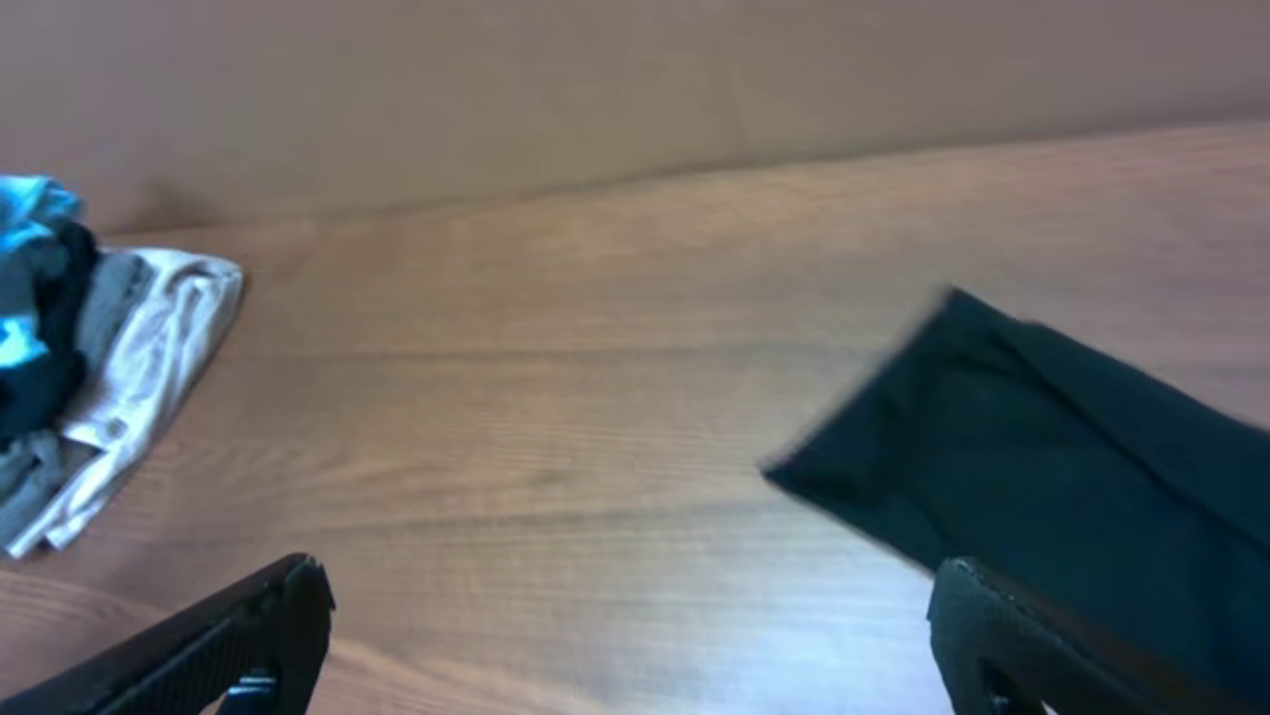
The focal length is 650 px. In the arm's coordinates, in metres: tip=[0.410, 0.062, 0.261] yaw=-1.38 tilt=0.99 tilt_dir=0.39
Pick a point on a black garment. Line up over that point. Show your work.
Black garment: at (1013, 455)
Spot straight below the gripper: (791, 692)
Gap right in the image ≈ 0.122 m
Gap up in the image ≈ 0.101 m
Image right, in the arm's axes = (cos(yaw), sin(yaw)) = (cos(-1.38), sin(-1.38)) = (0.190, -0.982)
Image up, in the arm's axes = (-sin(yaw), cos(yaw)) = (0.982, 0.190)
Move = gap right × image right + gap up × image up = 0.122 × (0.190, -0.982) + 0.101 × (0.982, 0.190) = (0.122, -0.101) m
Target = tip + move = (0.410, 0.062) + (0.122, -0.101) = (0.532, -0.039) m
Length of the move = √(0.122² + (-0.101)²) = 0.158 m
Already lined up (within 0.02 m)? 0.158 ≥ 0.02, so no
